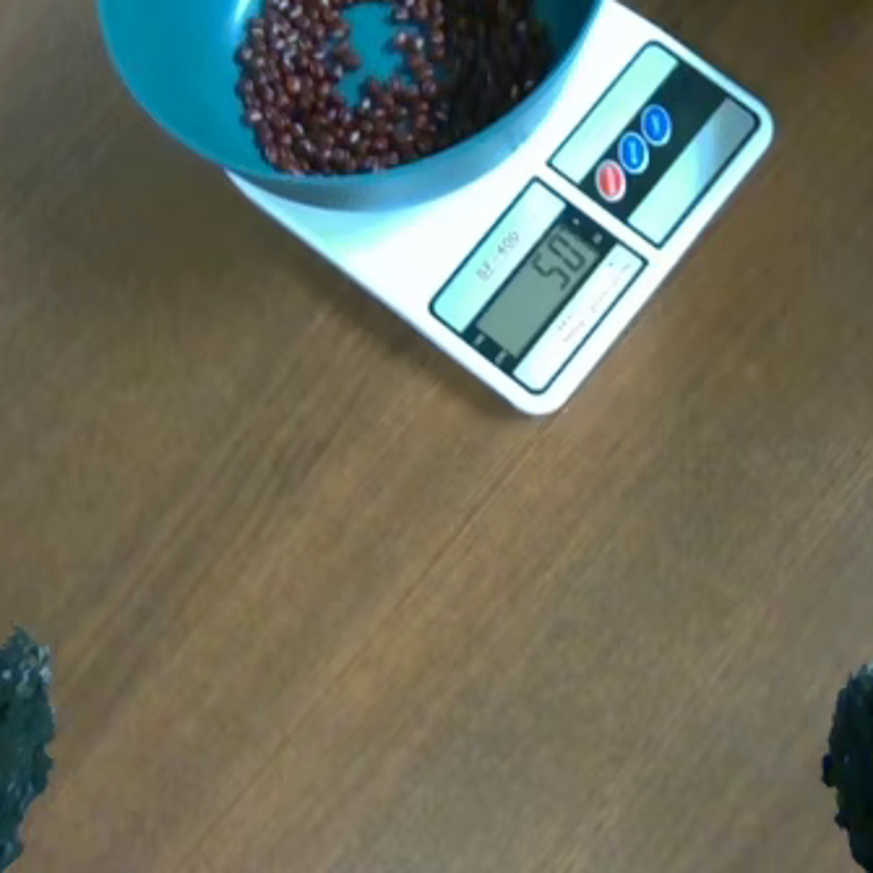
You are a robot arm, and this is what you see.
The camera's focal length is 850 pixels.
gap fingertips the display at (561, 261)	24.8 cm
